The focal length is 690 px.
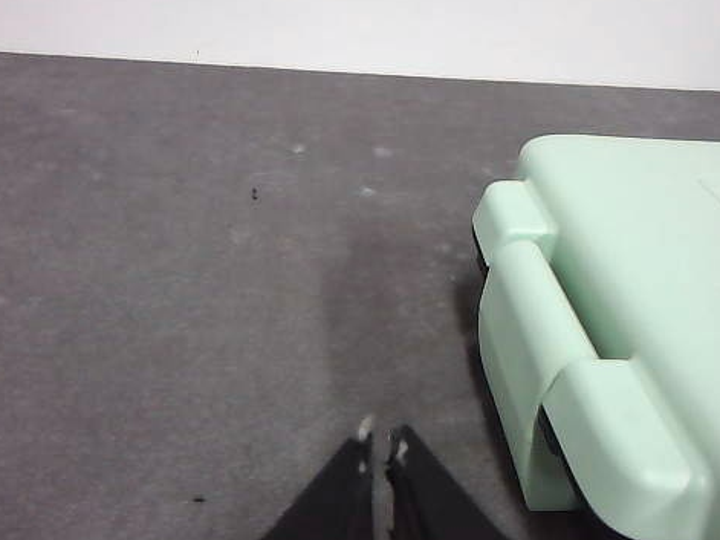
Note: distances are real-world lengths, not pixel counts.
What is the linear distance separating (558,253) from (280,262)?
0.17 metres

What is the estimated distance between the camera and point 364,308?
0.36 meters

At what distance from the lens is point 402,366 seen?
1.049 ft

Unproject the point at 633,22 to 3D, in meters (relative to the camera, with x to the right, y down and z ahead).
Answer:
(0.274, -0.248, 0.695)

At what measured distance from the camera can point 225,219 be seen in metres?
0.43

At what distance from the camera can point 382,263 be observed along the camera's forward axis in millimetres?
396

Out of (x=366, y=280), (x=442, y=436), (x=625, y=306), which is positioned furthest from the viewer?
(x=366, y=280)

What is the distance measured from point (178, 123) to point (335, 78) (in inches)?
7.50

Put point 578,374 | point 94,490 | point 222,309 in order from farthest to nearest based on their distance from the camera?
point 222,309
point 94,490
point 578,374

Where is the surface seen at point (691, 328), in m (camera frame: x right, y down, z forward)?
(0.103, 0.018, 0.213)

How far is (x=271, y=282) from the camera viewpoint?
372mm

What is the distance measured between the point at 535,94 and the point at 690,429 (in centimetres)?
54.9

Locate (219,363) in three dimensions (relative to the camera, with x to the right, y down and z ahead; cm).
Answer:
(-6.3, 4.2, 31.4)

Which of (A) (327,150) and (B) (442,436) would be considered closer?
(B) (442,436)

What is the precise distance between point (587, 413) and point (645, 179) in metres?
0.15

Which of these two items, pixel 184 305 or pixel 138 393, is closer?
pixel 138 393

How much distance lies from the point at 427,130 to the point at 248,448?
1.213 ft

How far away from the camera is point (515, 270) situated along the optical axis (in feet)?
0.85

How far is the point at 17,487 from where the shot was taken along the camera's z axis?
0.823 feet

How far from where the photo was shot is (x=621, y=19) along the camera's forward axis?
0.69m

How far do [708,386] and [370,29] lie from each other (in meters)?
0.56

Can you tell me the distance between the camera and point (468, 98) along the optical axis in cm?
65.3

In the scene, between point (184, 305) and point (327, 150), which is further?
point (327, 150)
